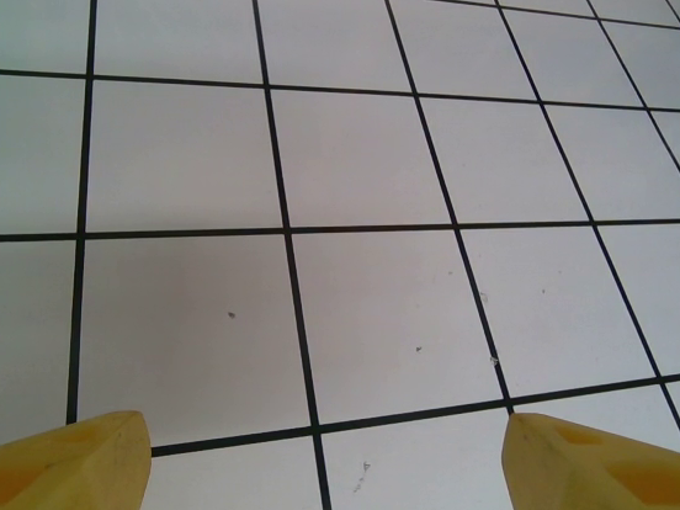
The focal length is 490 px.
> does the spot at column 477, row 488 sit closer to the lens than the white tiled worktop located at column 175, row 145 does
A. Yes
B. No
A.
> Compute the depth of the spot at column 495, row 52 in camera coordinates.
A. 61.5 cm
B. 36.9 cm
B.
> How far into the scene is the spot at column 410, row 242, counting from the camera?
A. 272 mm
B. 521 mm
A.
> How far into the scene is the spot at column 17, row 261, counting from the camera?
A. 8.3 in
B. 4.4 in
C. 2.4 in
A.
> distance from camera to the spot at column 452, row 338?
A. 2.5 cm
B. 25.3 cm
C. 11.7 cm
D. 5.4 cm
B.
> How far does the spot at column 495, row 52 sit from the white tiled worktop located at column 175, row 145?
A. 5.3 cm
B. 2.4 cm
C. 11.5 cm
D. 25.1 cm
D.
